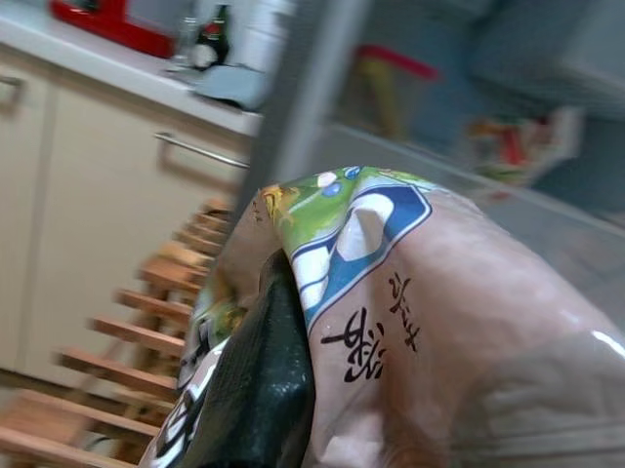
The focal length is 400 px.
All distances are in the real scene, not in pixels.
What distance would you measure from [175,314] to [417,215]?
0.380 m

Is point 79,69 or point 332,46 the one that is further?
point 79,69

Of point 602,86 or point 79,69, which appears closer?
point 602,86

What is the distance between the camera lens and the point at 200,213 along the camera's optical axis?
27.71 inches

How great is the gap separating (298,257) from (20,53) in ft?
2.593

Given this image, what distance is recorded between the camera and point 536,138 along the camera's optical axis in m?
0.363

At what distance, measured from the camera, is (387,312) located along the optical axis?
62 millimetres

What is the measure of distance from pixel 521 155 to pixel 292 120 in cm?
24.4

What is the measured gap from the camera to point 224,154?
26.82 inches

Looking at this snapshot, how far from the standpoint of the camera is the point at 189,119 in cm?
66.1

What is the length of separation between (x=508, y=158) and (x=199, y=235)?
0.402 meters

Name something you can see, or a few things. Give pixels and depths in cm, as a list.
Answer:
- packet (391, 302): 6.1 cm

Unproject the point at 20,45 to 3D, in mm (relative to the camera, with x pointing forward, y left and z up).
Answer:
(630, 467, 295)

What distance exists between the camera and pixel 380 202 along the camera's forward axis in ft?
0.225

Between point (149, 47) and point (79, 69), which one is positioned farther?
point (149, 47)

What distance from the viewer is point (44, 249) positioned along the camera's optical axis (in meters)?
0.766

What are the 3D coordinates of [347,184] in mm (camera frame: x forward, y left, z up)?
(82, -7, 9)

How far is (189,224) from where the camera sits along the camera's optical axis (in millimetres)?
586
